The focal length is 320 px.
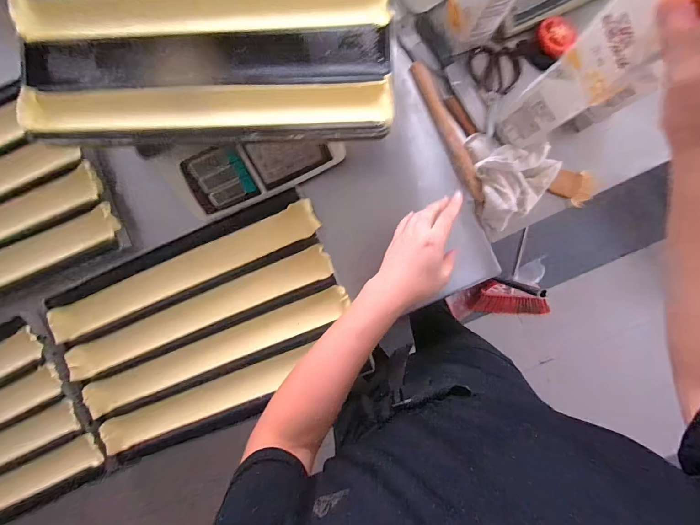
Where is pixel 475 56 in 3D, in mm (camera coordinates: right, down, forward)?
(248, -406, 638)

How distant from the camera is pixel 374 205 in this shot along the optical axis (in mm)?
669

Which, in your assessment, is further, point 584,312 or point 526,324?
point 526,324

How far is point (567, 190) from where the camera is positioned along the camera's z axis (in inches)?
25.94

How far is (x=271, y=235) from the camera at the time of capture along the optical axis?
2.145 ft

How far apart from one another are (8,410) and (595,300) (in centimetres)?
177.5

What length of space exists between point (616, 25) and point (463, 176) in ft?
1.042

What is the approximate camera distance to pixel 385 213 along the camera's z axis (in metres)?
0.675

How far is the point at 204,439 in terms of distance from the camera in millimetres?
777

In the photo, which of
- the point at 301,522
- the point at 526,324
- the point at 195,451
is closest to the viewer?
the point at 301,522

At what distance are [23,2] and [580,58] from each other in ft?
2.726

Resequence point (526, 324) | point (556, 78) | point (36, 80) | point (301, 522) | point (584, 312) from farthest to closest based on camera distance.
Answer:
point (526, 324) → point (584, 312) → point (36, 80) → point (556, 78) → point (301, 522)

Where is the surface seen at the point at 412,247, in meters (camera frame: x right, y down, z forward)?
(0.088, -0.021, 0.452)

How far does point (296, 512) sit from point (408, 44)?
787mm

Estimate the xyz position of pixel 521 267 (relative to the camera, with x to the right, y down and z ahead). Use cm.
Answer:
(71.3, 1.9, 134.6)

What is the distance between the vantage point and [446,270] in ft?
1.515

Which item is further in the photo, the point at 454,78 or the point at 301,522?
the point at 454,78

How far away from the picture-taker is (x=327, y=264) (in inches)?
24.81

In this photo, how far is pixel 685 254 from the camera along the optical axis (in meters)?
0.327

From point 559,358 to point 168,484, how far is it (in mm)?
1426

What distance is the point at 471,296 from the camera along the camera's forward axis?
4.670 ft

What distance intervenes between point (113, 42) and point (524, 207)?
30.71 inches

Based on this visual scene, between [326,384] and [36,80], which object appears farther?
[36,80]
